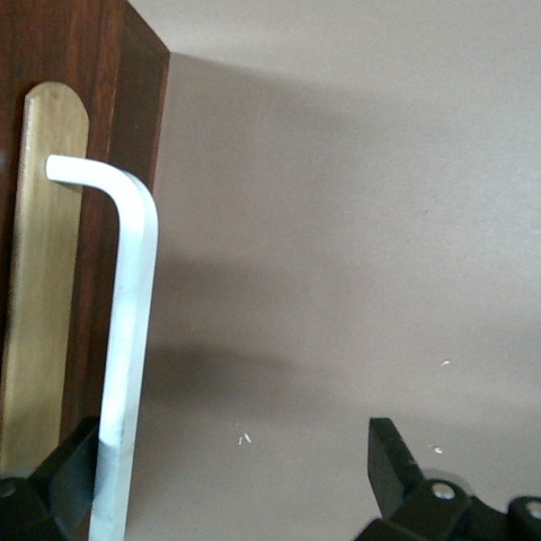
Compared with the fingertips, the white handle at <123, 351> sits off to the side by 3.2 cm to the left.
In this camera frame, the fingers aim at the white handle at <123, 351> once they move up.
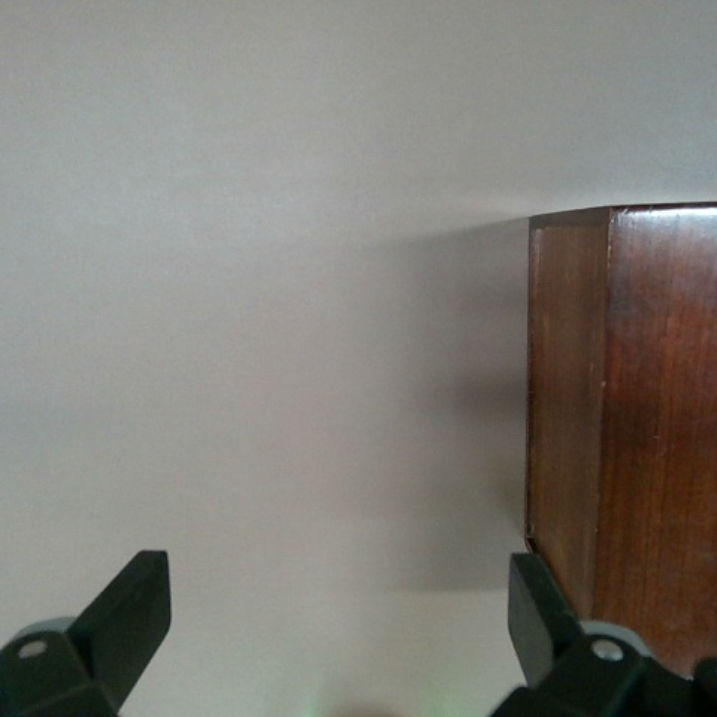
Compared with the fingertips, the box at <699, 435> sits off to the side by 22.9 cm to the right.
